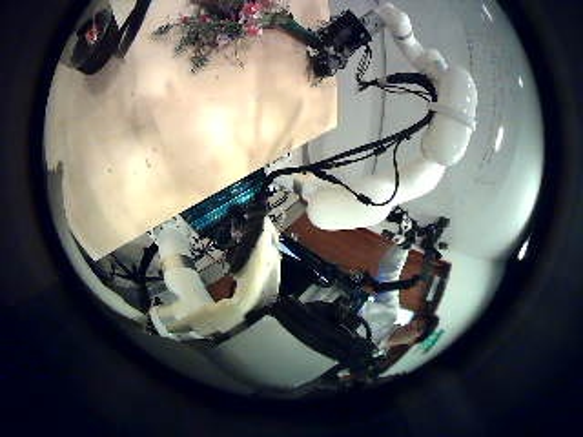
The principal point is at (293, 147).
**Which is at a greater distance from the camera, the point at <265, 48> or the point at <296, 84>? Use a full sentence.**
Checking the point at <265, 48> against the point at <296, 84>, the farther from the camera turns out to be the point at <296, 84>.

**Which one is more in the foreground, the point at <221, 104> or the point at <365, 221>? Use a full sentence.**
Looking at the point at <221, 104> and the point at <365, 221>, what sits nearer the lens is the point at <365, 221>.

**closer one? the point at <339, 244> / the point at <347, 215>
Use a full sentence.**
Of the point at <339, 244> and the point at <347, 215>, the lower depth value goes to the point at <347, 215>.

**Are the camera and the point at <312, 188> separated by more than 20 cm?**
yes

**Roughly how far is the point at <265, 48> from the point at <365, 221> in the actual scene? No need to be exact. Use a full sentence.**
The Euclidean distance from the point at <265, 48> to the point at <365, 221> measures 50 cm.

